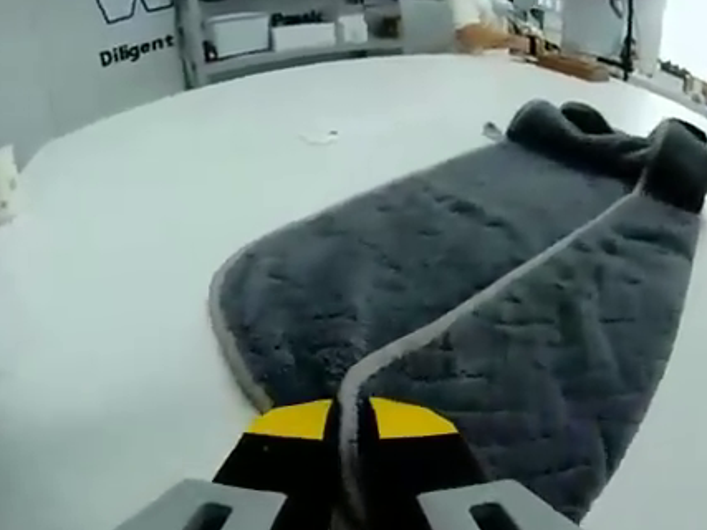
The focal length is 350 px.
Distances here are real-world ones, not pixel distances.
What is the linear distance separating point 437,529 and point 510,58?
1.545 metres

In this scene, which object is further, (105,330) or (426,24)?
(426,24)

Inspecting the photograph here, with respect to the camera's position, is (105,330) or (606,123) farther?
(606,123)

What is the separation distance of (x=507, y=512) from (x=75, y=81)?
2564 millimetres

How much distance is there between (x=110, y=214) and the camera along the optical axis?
0.860 feet

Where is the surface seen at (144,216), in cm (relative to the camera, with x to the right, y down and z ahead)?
(-17.4, -3.9, 25.5)

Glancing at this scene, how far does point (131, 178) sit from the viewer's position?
320 millimetres

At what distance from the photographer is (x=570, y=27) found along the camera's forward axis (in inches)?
133.27

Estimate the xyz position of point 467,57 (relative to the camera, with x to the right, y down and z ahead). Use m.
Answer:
(0.416, -0.740, 1.057)

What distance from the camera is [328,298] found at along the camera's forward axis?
169mm

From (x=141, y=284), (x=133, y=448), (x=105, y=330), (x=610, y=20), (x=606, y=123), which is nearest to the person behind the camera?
(x=133, y=448)

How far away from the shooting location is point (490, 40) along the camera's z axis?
1100 mm

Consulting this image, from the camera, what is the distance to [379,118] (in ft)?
1.378

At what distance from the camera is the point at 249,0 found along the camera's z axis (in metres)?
1.895

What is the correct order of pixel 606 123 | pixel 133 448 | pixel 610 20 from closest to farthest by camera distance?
pixel 133 448 < pixel 606 123 < pixel 610 20

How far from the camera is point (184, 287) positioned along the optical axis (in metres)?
0.189

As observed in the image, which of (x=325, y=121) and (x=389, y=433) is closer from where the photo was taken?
(x=389, y=433)

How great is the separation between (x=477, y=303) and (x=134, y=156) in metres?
0.430

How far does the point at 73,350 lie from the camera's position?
0.149m

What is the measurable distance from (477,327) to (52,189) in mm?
497

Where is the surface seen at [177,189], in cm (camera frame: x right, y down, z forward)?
(-16.1, -6.7, 28.8)

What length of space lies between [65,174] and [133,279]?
13.28 inches

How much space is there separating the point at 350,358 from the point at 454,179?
0.188 m
